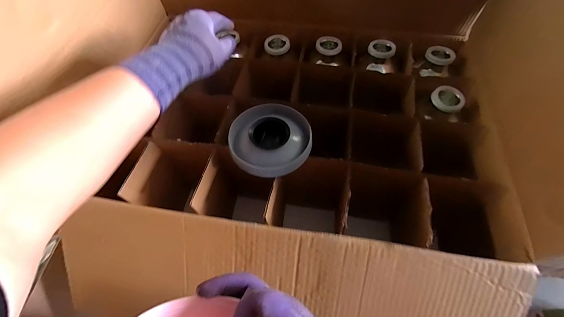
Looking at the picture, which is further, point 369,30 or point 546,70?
point 369,30

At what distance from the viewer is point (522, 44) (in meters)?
0.470

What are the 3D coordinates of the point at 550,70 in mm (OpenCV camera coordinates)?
(402, -133, 408)

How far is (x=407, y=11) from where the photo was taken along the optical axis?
62.9cm

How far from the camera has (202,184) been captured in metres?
0.449

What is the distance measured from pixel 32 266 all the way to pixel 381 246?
0.378 meters

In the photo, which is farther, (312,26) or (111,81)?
(312,26)

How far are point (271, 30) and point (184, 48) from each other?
380 millimetres

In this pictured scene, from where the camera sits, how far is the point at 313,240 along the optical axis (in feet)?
1.255

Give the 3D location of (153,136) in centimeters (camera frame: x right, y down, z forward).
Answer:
(-23.7, -4.0, 50.1)

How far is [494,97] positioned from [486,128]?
0.060 metres

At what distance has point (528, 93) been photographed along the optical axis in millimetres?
432

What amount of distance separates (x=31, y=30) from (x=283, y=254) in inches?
18.94

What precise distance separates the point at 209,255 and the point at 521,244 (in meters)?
0.453

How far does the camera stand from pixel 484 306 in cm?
37.6

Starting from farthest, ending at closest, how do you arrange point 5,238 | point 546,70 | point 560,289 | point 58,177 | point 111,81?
point 560,289, point 546,70, point 111,81, point 58,177, point 5,238

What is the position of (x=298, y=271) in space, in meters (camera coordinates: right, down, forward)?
(0.024, 0.167, 0.401)

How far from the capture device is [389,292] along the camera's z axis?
0.382 meters

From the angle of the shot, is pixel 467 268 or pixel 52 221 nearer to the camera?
pixel 52 221

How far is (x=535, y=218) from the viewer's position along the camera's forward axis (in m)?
0.380

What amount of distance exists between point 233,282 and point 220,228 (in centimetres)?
13.2

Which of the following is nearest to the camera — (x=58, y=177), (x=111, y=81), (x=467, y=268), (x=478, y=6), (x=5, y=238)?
(x=5, y=238)

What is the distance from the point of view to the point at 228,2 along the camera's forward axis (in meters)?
0.668
